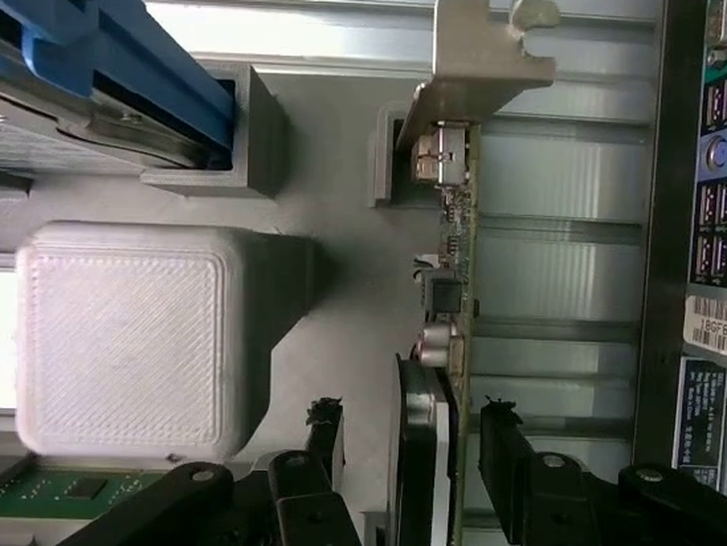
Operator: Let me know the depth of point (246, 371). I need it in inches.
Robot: approximately 2.5 inches
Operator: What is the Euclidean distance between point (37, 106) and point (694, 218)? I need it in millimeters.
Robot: approximately 199 millimeters
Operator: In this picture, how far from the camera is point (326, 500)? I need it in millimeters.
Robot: approximately 88 millimeters
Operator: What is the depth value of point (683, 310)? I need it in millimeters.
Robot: approximately 188 millimeters
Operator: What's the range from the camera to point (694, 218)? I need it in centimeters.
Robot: approximately 18.3 centimeters
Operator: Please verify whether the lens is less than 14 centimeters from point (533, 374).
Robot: no
